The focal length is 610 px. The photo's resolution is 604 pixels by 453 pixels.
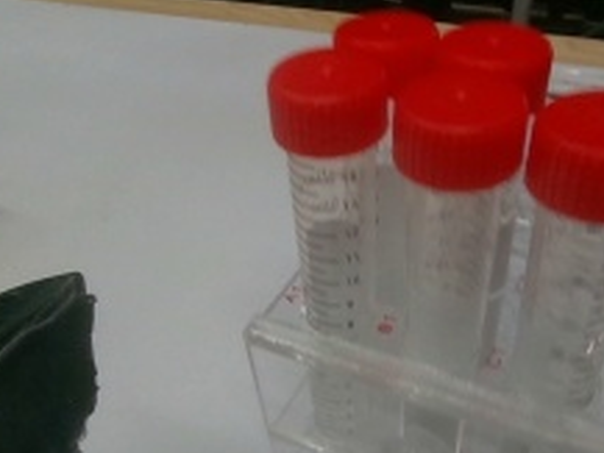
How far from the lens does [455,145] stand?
8.9 centimetres

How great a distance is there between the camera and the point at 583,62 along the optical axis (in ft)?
1.42

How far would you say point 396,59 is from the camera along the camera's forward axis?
11.0cm

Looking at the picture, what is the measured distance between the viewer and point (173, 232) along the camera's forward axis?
11.23 inches

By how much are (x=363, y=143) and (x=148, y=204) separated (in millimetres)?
221

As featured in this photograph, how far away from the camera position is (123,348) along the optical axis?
230 mm

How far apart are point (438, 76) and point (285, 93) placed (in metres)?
0.03

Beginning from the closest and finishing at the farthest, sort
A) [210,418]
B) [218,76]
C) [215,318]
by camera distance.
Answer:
[210,418]
[215,318]
[218,76]

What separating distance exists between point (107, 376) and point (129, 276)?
55 millimetres

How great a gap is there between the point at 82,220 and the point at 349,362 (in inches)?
8.40

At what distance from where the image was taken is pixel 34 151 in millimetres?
361

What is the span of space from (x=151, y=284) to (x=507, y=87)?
7.64 inches

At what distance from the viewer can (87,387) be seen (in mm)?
84

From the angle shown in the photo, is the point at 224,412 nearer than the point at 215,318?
Yes

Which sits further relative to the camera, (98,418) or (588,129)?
(98,418)

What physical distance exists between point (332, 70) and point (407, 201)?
2.5 cm

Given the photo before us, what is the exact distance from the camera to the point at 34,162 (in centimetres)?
34.9

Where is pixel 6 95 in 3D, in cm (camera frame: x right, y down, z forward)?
(-20.1, -8.9, 42.6)

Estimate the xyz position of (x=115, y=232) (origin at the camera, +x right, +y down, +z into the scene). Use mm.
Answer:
(-88, 3, 289)

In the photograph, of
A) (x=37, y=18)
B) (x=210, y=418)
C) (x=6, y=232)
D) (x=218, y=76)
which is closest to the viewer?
(x=210, y=418)

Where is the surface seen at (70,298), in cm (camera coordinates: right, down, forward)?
(-3.1, 1.0, 8.2)

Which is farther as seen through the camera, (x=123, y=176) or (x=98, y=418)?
(x=123, y=176)

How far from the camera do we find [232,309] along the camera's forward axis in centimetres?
24.0
